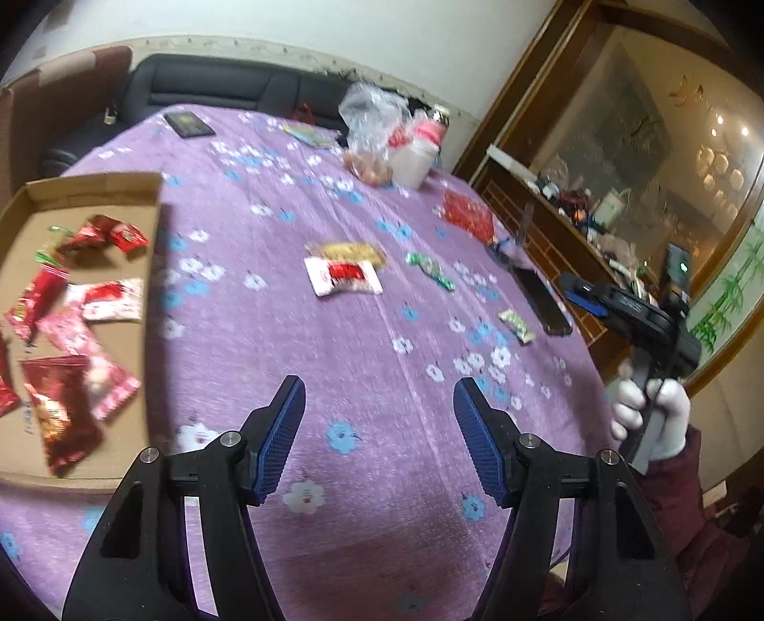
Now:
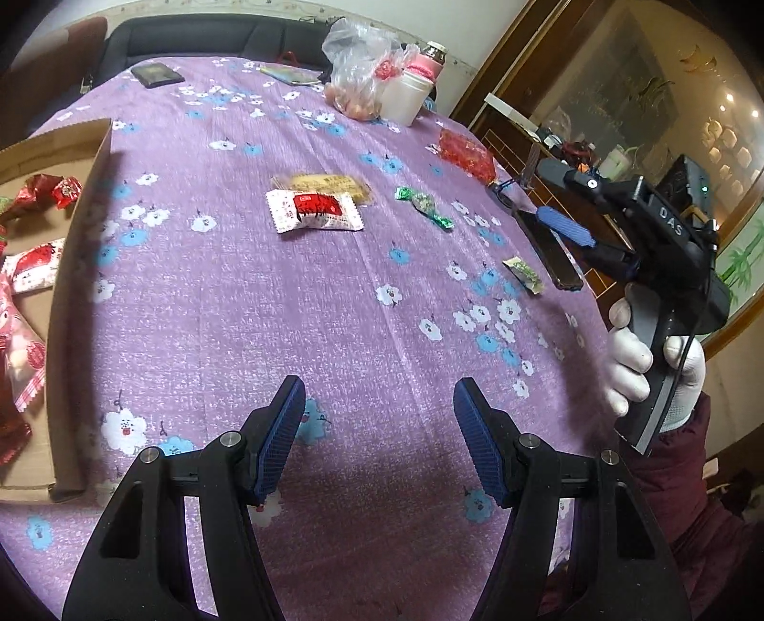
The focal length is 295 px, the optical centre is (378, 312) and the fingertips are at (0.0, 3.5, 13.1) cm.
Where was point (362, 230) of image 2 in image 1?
[381, 292]
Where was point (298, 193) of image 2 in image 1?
[330, 261]
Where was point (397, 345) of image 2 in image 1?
[409, 384]
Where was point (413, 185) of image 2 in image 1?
[421, 251]
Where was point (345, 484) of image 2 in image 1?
[371, 484]
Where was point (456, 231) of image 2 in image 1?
[457, 291]
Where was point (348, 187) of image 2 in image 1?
[368, 254]
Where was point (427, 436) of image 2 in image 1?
[432, 452]
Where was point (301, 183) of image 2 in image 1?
[331, 251]
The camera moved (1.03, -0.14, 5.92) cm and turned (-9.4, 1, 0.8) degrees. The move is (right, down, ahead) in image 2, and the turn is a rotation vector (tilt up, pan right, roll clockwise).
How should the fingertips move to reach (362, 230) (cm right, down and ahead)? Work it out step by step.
In image 1: (381, 292)
Lens distortion: too large to triangulate
Estimated depth: about 24.5 cm
Right of the camera: about -1.4 cm
Down from the camera: about -7.0 cm
From the fingertips = (right, down, depth) - fingertips = (-1.4, -7.0, 24.5) - (0.0, 3.5, 13.1) = (-1.4, -10.5, 11.4) cm
If I closed now, would that point be between the fingertips? no
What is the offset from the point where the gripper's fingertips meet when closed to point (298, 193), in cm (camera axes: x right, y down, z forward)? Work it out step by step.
In image 1: (330, 261)
Lens distortion: too large to triangulate
Estimated depth: about 20.7 cm
Right of the camera: about -6.1 cm
Down from the camera: about -9.1 cm
From the fingertips = (right, down, depth) - fingertips = (-6.1, -9.1, 20.7) - (0.0, 3.5, 13.1) = (-6.1, -12.6, 7.6) cm
If I closed now, would that point be between the fingertips? no
